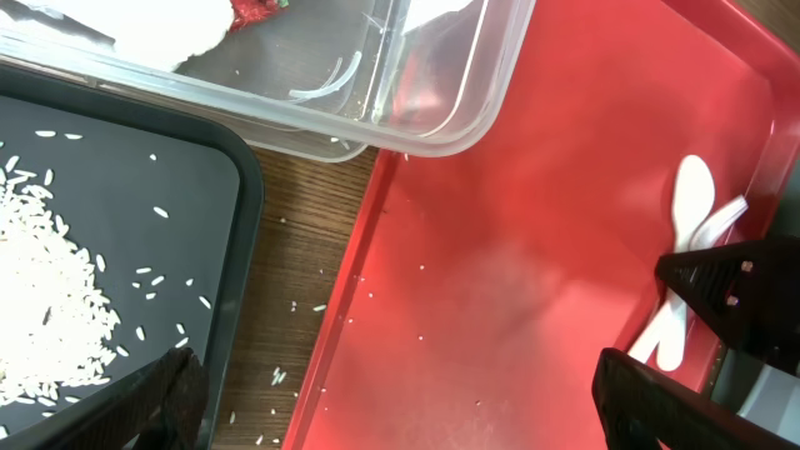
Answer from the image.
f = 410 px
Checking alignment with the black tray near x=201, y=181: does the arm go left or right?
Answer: Left
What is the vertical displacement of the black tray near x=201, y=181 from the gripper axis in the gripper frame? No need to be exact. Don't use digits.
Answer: Up eleven millimetres
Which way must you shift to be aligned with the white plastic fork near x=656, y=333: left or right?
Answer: Right
